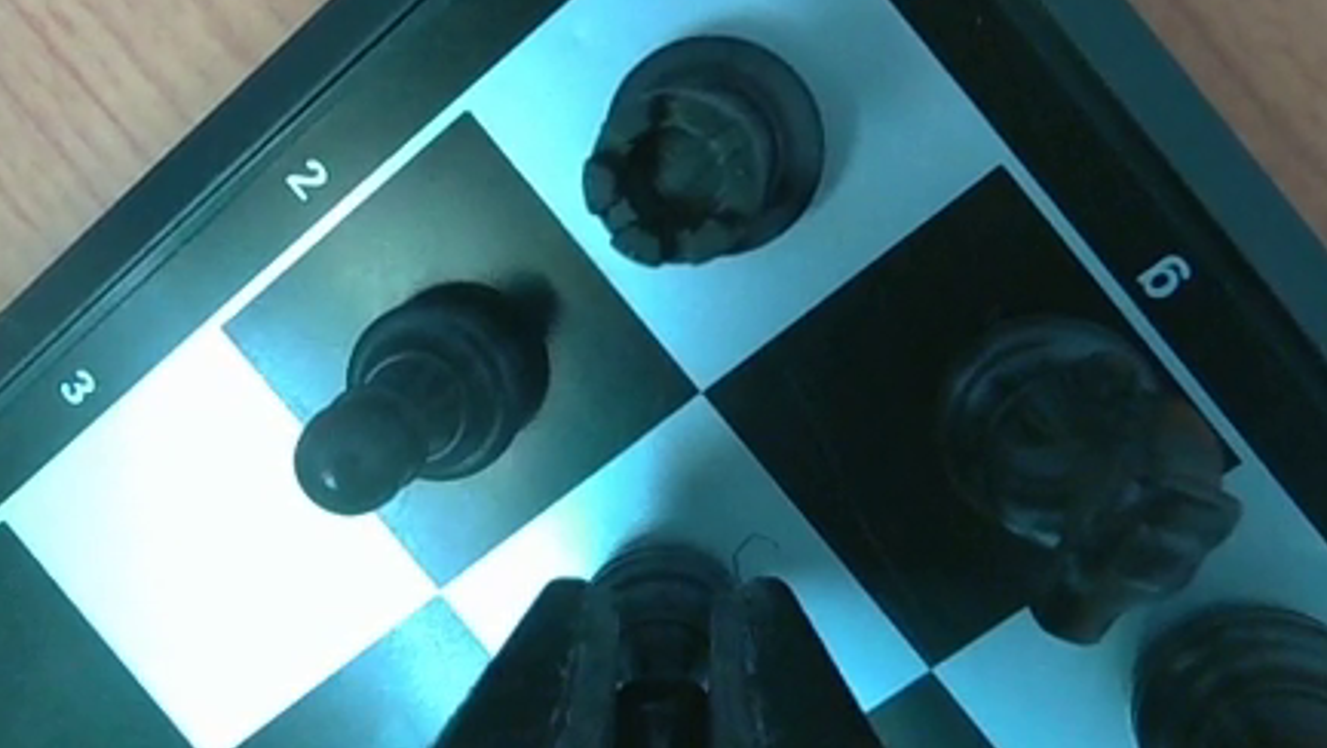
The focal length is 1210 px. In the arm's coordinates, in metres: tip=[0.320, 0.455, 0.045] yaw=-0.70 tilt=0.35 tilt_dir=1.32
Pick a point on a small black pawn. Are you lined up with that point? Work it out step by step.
Small black pawn: pixel (660, 712)
Going straight down, the gripper lands at: (673, 644)
Error right in the image ~ 0.001 m
Error up in the image ~ 0.001 m
Image right, in the arm's axes = (cos(yaw), sin(yaw)) = (cos(-0.70), sin(-0.70)) = (0.765, -0.644)
Image up, in the arm's axes = (-sin(yaw), cos(yaw)) = (0.644, 0.765)
Move = error right * image right + error up * image up = 0.001 * (0.765, -0.644) + 0.001 * (0.644, 0.765) = (0.001, 0.000) m
New position = tip + move = (0.320, 0.455) + (0.001, 0.000) = (0.321, 0.455) m
Length of the move = sqrt(0.001**2 + 0.000**2) = 0.001 m
Lined up (within 0.02 m)? 0.001 < 0.02, so yes
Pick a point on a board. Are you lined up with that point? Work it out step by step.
Board: pixel (139, 498)
Going straight down, the gripper lands at: (673, 644)
Error right in the image ~ -0.053 m
Error up in the image ~ 0.005 m
Image right, in the arm's axes = (cos(yaw), sin(yaw)) = (cos(-0.70), sin(-0.70)) = (0.765, -0.644)
Image up, in the arm's axes = (-sin(yaw), cos(yaw)) = (0.644, 0.765)
Move = error right * image right + error up * image up = -0.053 * (0.765, -0.644) + 0.005 * (0.644, 0.765) = (-0.037, 0.038) m
New position = tip + move = (0.320, 0.455) + (-0.037, 0.038) = (0.283, 0.493) m
Length of the move = sqrt((-0.037)**2 + 0.038**2) = 0.053 m
Lined up (within 0.02 m)? 0.053 >= 0.02, so no
